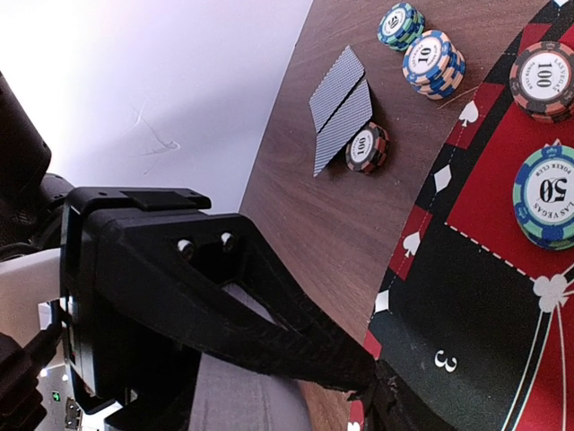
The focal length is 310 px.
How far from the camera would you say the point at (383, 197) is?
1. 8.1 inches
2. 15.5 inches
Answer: 1.
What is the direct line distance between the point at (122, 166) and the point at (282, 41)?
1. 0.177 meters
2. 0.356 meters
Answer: 2.
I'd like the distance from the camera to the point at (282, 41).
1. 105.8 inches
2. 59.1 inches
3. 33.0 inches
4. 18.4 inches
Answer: 4.
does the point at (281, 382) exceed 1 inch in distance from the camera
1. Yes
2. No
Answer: 1.
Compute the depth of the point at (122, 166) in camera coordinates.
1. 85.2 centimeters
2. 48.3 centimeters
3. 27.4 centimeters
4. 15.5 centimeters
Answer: 2.
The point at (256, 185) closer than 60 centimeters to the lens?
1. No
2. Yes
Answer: 2.
